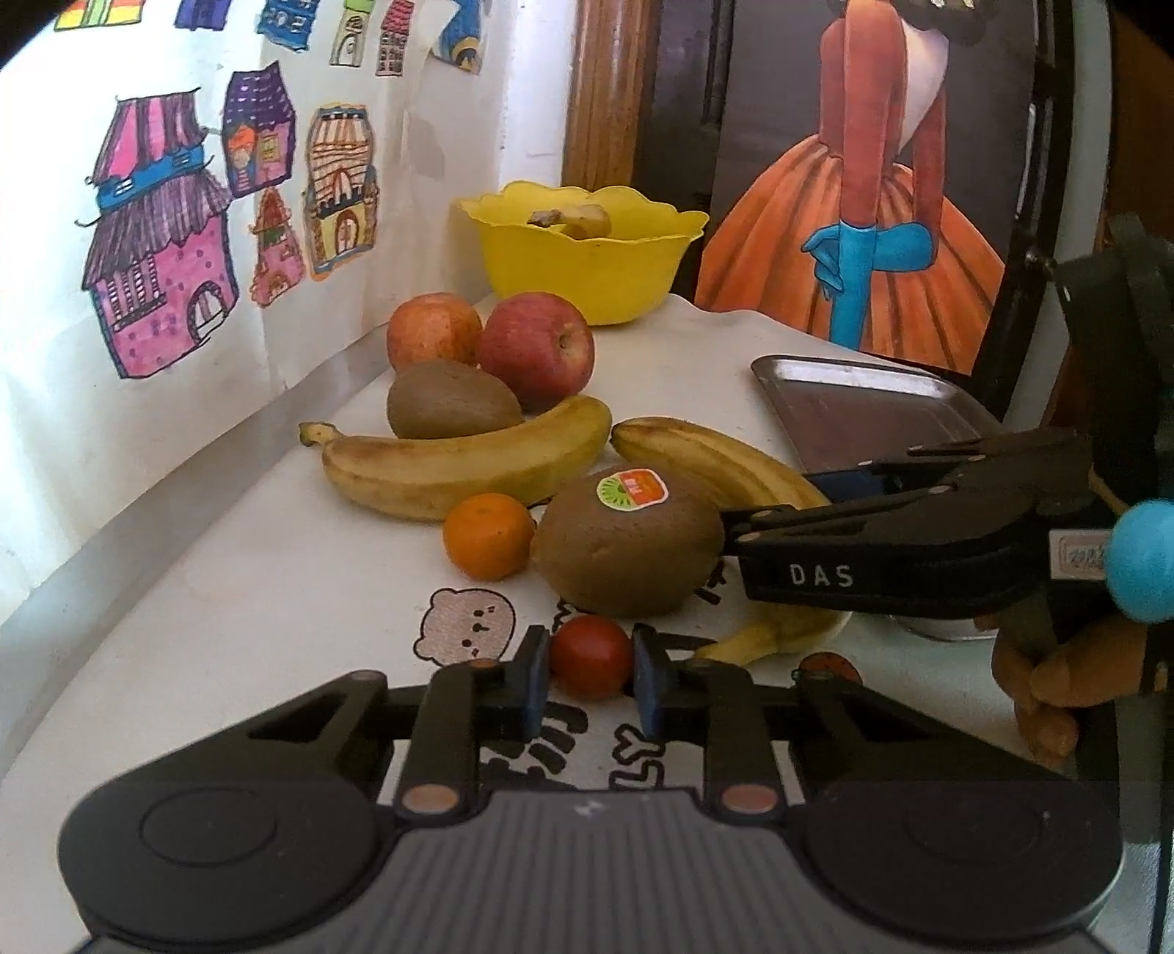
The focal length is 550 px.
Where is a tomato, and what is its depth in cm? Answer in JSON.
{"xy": [591, 655], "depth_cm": 14.8}
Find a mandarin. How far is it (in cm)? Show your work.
Pixel: (489, 535)
Edge pixels: (489, 493), (489, 581)
Span in pixels = 581 - 493 = 88 px
Actual span: about 3.3 cm
Depth = focal length * actual span / span in pixels = 550 * 3.3 / 88 = 20.6 cm
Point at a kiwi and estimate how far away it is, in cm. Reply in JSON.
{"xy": [628, 541], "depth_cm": 16.5}
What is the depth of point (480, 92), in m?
0.398
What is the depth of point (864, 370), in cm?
41.2
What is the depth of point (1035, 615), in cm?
11.5
